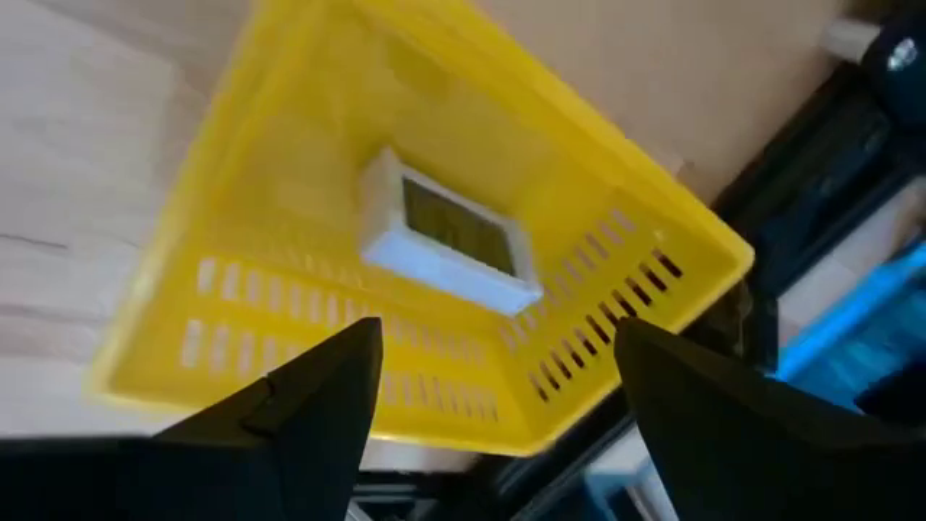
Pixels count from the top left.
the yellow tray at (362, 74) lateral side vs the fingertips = left
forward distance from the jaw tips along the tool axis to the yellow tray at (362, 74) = 5 cm
